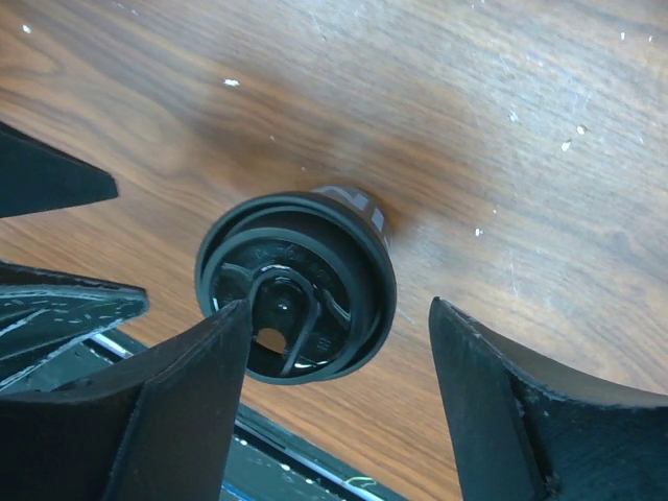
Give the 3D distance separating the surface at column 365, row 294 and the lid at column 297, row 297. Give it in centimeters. 2.7 cm
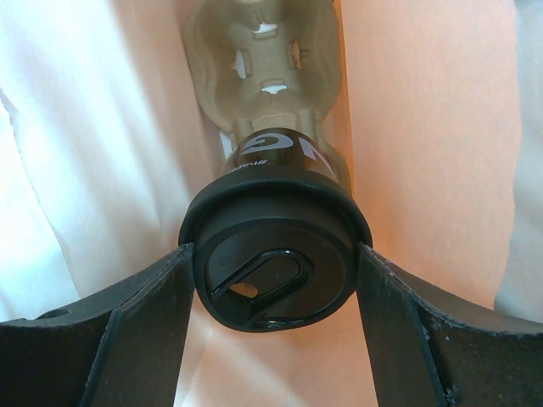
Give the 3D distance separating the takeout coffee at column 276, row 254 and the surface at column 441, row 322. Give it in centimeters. 7.6 cm
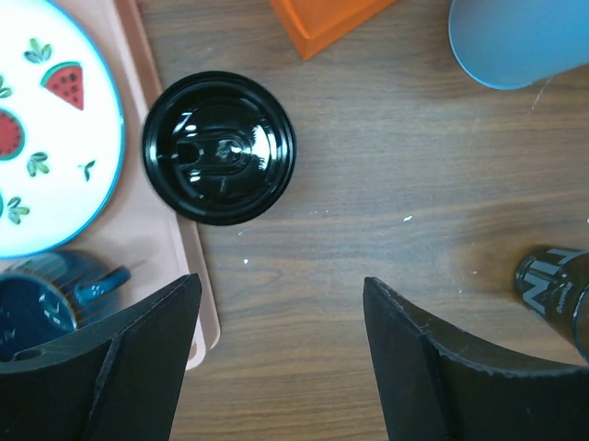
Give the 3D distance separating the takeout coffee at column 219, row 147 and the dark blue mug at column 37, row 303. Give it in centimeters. 17.7 cm
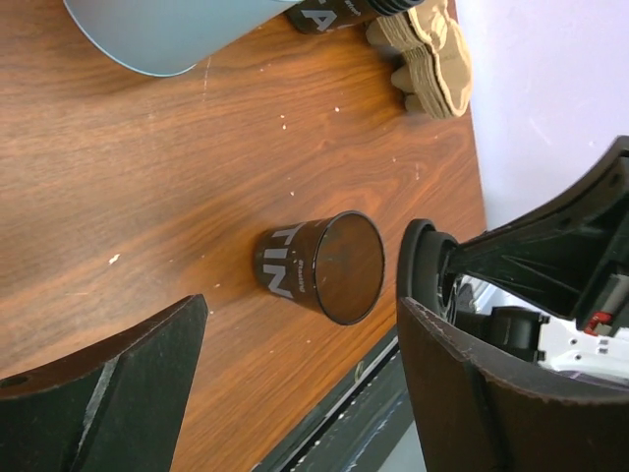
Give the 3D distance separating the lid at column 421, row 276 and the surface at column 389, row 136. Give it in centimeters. 31.6 cm
